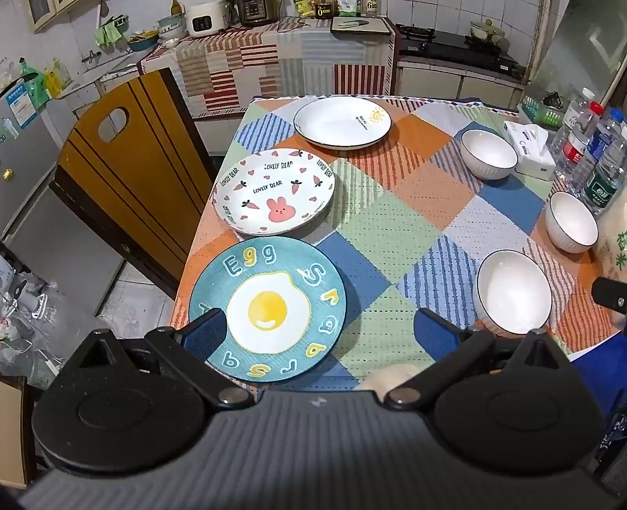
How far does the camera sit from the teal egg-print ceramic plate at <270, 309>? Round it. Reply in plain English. About 0.38 m from the camera.
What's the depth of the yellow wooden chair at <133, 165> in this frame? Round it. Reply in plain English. About 0.54 m.
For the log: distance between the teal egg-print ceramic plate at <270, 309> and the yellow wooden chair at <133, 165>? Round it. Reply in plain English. I get 0.46 m.
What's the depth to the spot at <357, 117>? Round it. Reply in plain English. The spot at <357, 117> sits about 0.62 m away.
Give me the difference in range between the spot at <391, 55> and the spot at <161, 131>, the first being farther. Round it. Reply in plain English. About 0.62 m further away.
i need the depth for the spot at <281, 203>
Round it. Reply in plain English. It's 0.48 m away.
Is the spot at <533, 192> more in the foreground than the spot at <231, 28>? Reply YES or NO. YES
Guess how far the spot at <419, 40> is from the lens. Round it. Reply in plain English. The depth is 1.16 m.
